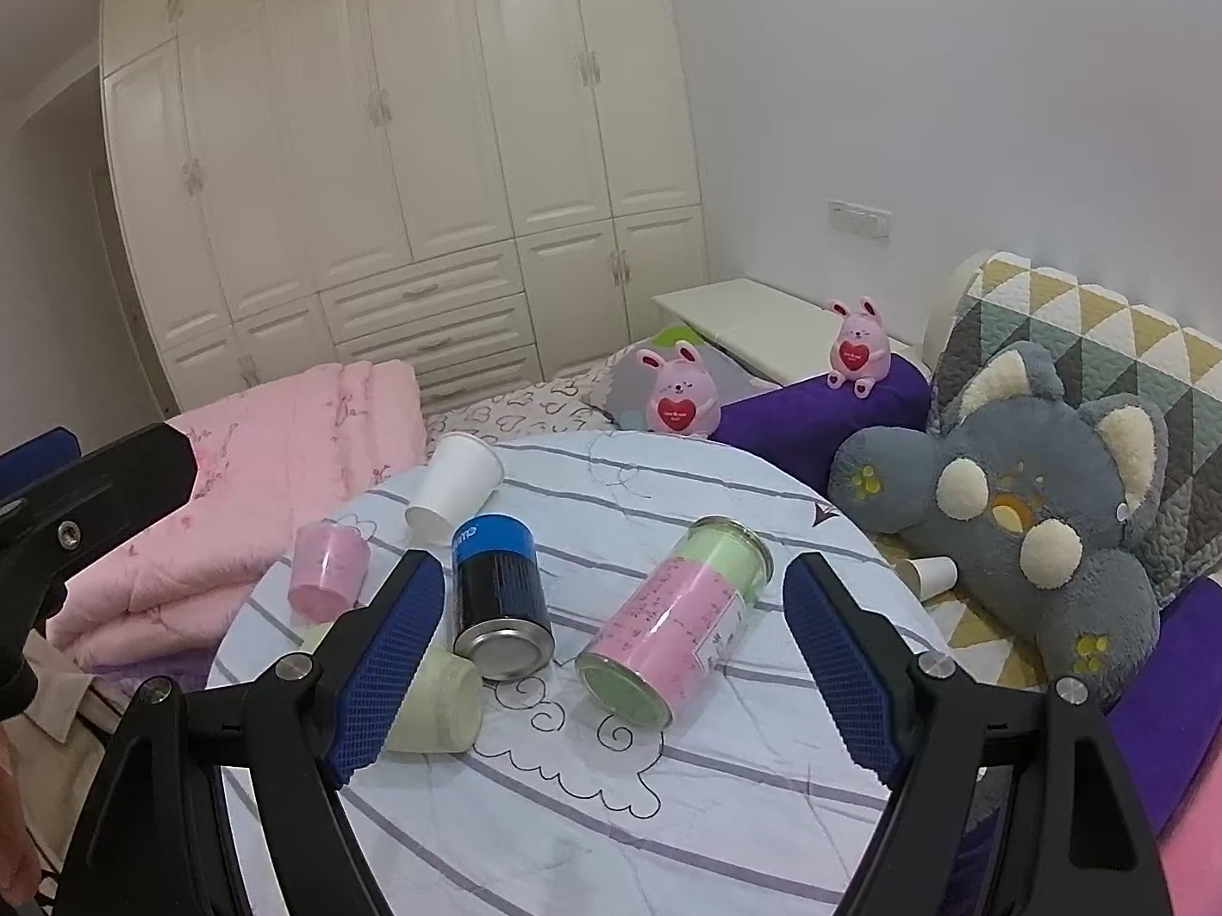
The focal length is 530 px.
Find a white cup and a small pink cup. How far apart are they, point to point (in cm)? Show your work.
White cup: at (464, 470), depth ≈ 45.6 cm
Small pink cup: at (330, 556), depth ≈ 37.2 cm
Difference in the image plane ≈ 11.3 cm
Depth difference = 45.6 - 37.2 = 8.4 cm
Straight-line distance = sqrt(difference in the image plane^2 + depth difference^2) = sqrt(11.3^2 + 8.4^2) = 14.1 cm
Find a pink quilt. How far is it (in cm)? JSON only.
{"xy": [283, 451], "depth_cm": 102.4}
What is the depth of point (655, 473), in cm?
50.1
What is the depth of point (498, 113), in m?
1.670
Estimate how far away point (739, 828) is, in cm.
20.7
